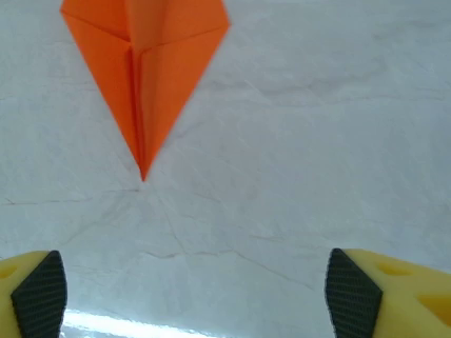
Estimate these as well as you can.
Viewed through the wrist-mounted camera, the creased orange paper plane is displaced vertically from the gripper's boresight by 0.01 meters up.
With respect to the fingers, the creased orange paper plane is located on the left.
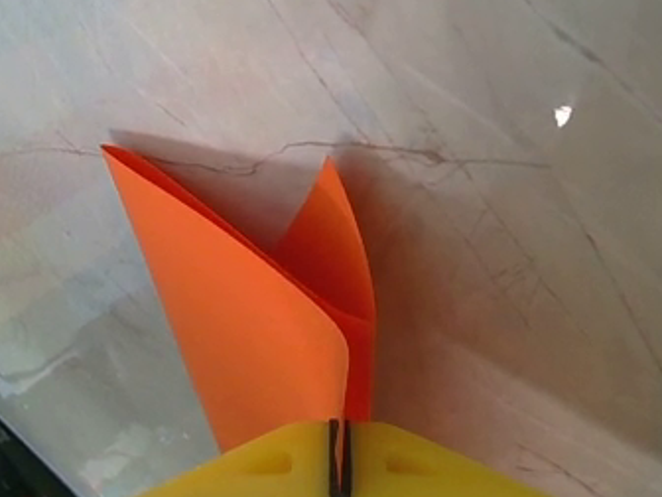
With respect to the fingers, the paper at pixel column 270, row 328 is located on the left.
